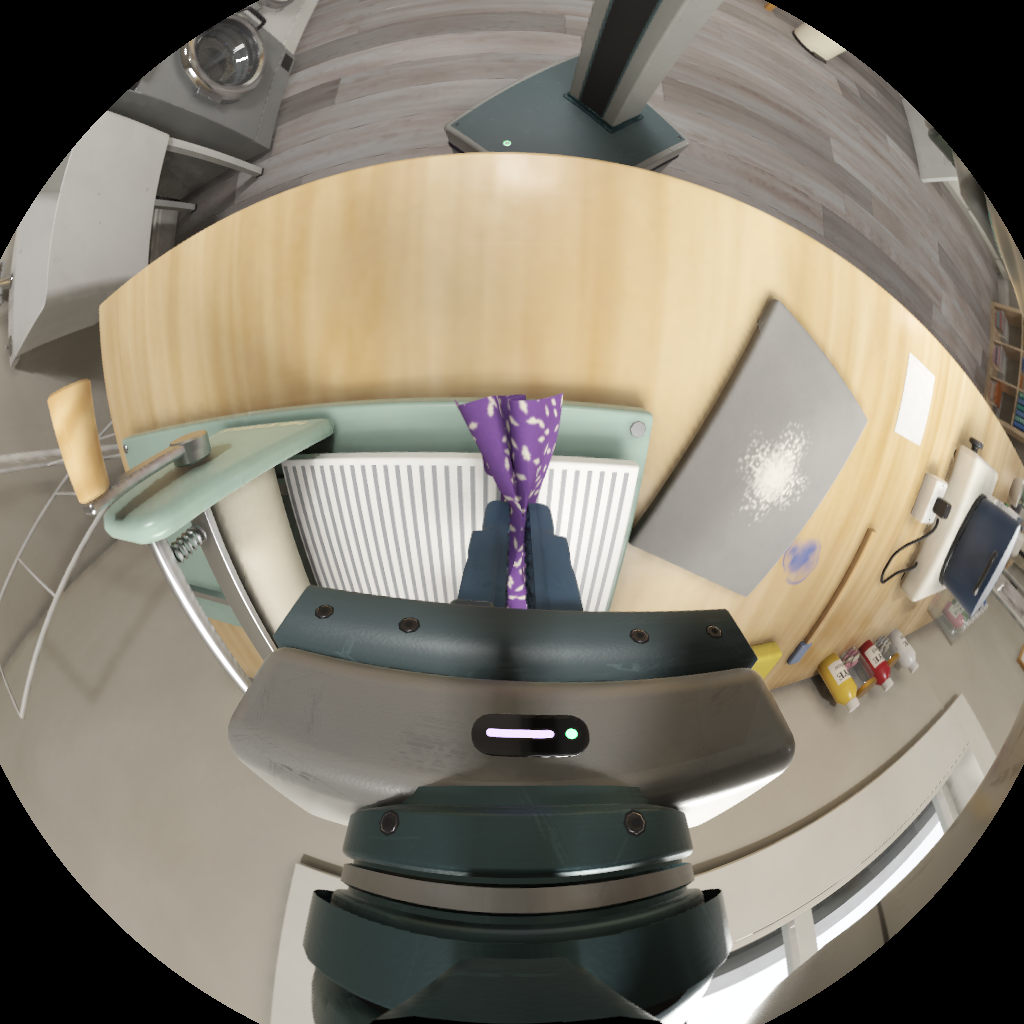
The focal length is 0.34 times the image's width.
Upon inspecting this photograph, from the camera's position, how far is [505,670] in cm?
6.0

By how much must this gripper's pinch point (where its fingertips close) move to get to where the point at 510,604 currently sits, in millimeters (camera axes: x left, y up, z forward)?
(3, -43, 7)

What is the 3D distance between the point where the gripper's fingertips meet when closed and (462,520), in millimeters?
70

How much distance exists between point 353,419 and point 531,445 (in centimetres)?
14.8

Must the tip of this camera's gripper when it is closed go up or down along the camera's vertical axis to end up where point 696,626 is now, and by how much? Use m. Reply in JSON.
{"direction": "down", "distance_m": 0.024}

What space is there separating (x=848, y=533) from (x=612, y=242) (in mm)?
424

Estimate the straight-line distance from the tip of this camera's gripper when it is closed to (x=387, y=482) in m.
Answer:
0.098

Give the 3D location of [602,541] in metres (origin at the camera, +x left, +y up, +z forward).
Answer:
(-0.063, -0.020, 0.232)

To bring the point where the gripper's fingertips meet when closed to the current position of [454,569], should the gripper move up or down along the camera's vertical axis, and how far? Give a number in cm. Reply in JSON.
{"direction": "down", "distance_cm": 3.8}

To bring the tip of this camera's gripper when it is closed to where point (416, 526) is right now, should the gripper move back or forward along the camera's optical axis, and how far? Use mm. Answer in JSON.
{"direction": "forward", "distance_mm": 63}

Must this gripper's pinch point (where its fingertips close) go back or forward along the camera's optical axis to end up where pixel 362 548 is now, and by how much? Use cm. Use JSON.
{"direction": "forward", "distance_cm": 7.4}

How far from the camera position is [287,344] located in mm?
202

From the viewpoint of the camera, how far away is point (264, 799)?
27.1 cm

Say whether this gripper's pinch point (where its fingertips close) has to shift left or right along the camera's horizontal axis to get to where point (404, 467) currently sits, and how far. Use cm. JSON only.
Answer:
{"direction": "left", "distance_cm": 7.0}

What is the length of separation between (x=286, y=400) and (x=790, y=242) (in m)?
0.430

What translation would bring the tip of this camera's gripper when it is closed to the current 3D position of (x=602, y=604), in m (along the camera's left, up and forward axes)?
(-0.070, -0.070, 0.098)

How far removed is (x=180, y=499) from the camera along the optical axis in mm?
103

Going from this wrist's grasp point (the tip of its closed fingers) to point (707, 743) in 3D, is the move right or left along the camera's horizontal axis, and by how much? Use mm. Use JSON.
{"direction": "right", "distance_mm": 32}

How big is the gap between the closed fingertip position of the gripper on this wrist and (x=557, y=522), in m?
0.067

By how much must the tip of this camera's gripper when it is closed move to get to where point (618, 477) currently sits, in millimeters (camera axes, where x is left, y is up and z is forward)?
(-65, 26, 45)
